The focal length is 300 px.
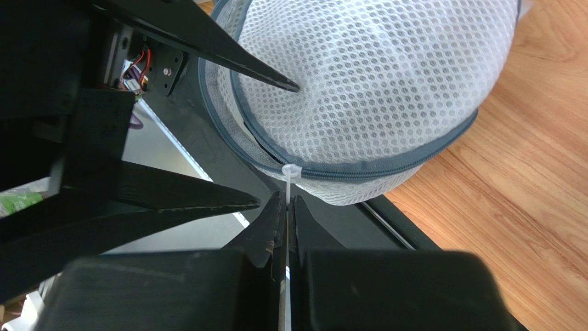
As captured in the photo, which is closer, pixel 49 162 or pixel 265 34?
pixel 49 162

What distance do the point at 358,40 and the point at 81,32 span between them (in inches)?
4.57

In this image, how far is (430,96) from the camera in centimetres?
13.6

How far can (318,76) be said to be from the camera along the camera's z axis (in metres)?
0.151

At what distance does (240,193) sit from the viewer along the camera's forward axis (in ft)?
0.543

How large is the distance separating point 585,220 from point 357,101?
0.664 ft

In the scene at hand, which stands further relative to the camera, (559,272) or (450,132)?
(559,272)

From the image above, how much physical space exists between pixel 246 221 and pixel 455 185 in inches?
9.31

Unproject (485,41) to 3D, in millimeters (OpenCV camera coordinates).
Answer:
(88, -56, 132)

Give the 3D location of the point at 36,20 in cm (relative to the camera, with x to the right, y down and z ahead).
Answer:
(-7.3, -4.2, 8.5)

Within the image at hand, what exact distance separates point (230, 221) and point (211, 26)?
30.8 cm

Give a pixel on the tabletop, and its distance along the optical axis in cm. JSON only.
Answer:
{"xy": [524, 179], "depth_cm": 22.4}

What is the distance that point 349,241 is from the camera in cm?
30.7

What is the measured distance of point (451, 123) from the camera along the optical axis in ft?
0.445

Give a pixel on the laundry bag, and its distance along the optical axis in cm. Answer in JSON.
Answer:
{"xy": [373, 76], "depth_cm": 14.3}

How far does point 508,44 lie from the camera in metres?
0.135

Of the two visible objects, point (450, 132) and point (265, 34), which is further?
point (265, 34)

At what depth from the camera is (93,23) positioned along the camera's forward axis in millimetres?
112

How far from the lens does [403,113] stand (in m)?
0.140
